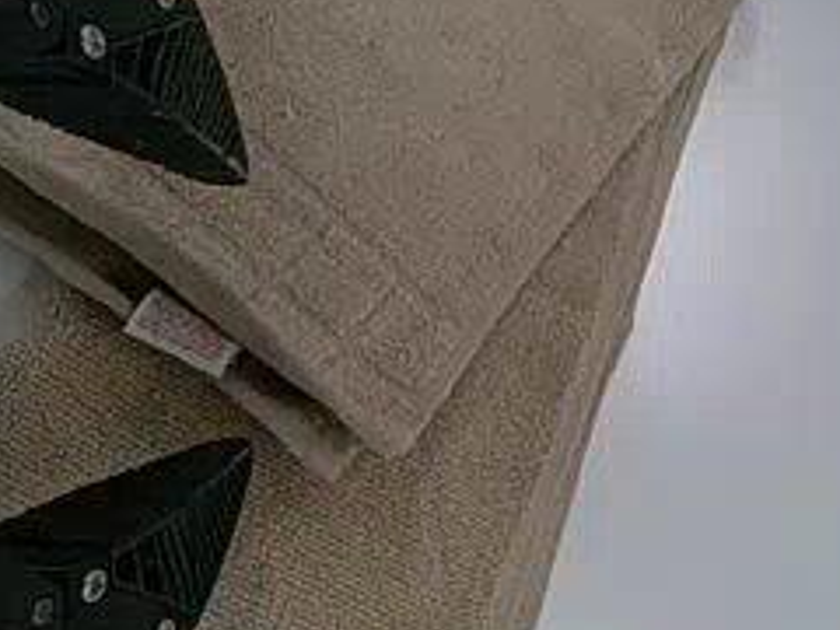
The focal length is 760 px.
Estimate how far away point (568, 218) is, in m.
0.285
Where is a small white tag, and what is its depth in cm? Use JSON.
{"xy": [183, 330], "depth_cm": 20.1}
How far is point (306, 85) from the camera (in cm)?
24.9
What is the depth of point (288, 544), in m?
0.214
